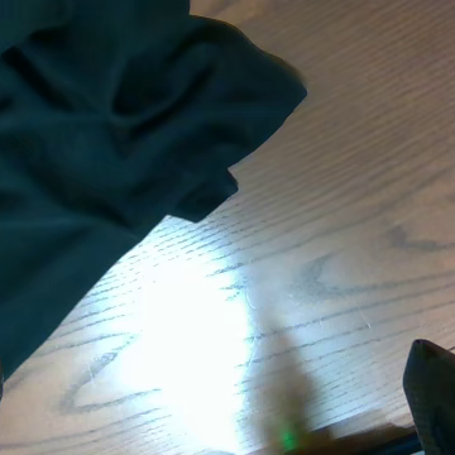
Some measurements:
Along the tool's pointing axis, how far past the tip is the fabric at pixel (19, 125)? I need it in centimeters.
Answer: approx. 20.4 centimeters
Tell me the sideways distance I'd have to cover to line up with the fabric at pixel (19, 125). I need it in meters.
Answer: left 0.122 meters
